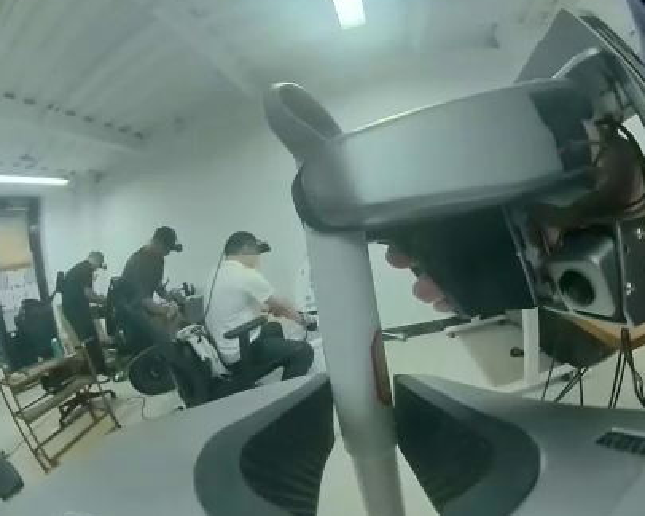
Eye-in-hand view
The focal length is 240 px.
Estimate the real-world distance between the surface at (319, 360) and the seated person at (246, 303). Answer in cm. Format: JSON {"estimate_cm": 63.0}
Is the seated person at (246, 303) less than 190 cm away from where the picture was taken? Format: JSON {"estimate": true}
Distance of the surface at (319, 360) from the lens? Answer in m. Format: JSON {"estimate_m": 1.569}
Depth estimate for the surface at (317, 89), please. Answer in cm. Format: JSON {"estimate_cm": 211.5}
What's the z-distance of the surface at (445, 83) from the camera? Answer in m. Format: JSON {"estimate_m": 1.782}
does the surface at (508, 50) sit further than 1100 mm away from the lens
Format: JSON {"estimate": true}
